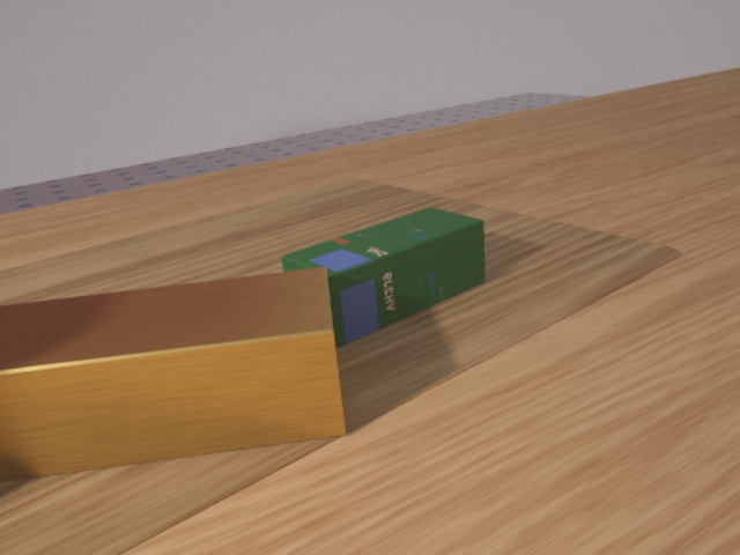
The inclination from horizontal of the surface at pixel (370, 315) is 90°.
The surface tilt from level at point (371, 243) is 0°.
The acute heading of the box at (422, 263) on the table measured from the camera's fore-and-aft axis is 54°.
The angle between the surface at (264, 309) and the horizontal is 0°.
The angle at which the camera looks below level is 22°.
